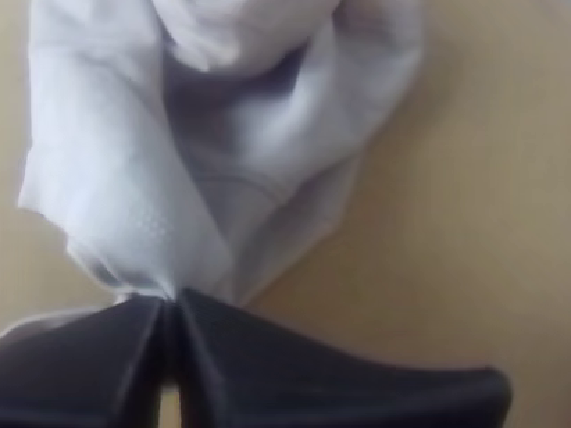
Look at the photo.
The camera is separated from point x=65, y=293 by 0.194 m.
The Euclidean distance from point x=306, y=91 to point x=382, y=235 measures 0.082 m.
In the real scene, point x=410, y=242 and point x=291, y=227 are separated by 0.069 m, point to point.
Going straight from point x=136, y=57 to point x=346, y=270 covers 0.136 m.
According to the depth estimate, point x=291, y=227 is 0.216 m from the camera.
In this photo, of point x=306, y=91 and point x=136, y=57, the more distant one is point x=306, y=91.
